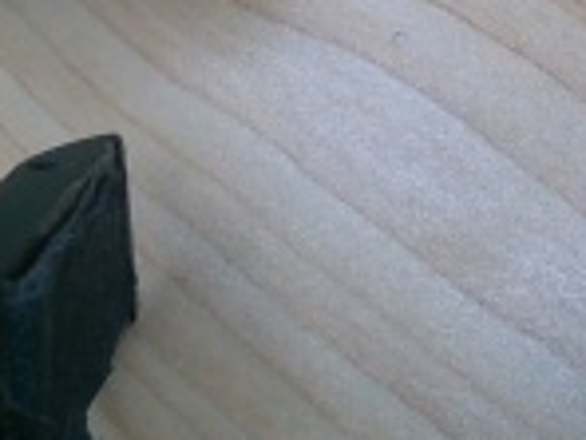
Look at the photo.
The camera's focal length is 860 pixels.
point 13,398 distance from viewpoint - 7 centimeters
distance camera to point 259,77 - 12 centimeters
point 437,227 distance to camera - 11 centimeters
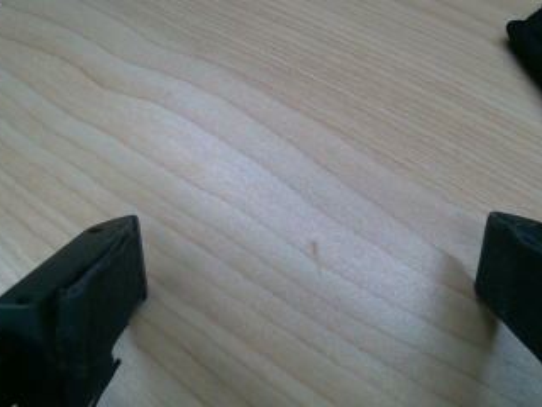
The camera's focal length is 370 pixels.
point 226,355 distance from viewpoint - 9 centimeters
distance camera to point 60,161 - 12 centimeters
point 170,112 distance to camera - 13 centimeters
